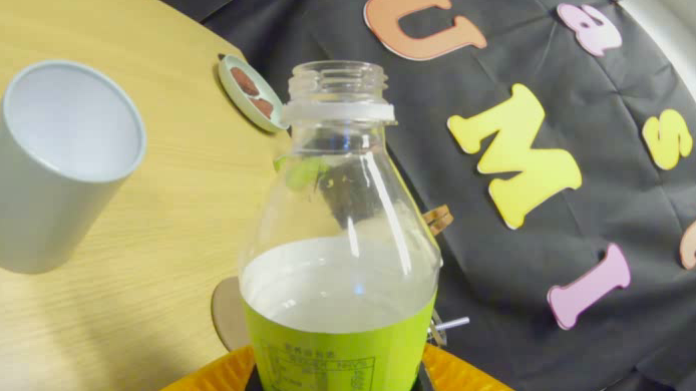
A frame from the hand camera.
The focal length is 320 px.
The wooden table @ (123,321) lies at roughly 0.151 meters from the camera.
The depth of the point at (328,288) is 0.082 meters.
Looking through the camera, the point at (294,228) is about 0.088 meters away.
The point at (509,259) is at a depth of 0.699 meters.
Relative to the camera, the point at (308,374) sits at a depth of 0.083 meters.
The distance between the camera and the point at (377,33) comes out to 0.749 meters.
